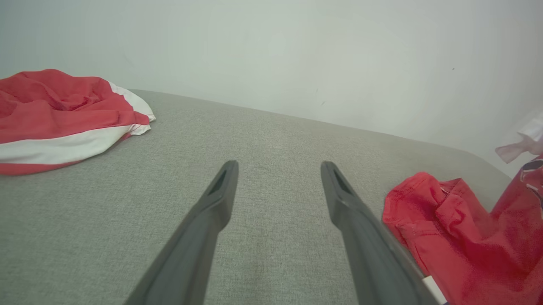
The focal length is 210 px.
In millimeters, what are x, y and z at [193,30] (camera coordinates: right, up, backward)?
(-211, 348, -539)

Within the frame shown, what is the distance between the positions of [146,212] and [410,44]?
774 mm

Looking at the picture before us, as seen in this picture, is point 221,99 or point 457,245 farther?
point 221,99

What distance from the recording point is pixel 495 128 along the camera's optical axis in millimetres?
773

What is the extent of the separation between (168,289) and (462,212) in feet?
1.082

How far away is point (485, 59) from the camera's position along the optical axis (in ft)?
2.058

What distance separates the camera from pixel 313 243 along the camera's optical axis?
0.210 meters

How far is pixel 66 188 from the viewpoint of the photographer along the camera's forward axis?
201 mm

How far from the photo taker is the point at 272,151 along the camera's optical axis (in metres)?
0.320

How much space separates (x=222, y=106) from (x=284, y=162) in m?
0.223

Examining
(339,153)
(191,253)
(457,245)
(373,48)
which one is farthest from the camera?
(373,48)

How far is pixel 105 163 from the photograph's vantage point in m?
0.236

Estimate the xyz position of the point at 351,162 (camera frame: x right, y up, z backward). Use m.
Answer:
(0.132, -0.004, -0.342)

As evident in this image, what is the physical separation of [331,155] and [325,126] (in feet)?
0.478

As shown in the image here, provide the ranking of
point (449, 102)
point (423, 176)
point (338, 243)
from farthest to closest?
point (449, 102)
point (423, 176)
point (338, 243)

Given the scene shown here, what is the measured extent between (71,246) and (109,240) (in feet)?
0.094

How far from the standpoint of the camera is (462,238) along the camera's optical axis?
0.233 m

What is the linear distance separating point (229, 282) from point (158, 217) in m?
0.093

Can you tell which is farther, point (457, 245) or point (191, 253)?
point (457, 245)

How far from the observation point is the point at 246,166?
277 mm

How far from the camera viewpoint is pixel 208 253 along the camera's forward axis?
0.068 meters

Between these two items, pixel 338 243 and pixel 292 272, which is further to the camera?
pixel 338 243

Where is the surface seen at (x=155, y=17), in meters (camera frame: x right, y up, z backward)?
(-0.303, 0.371, -0.516)
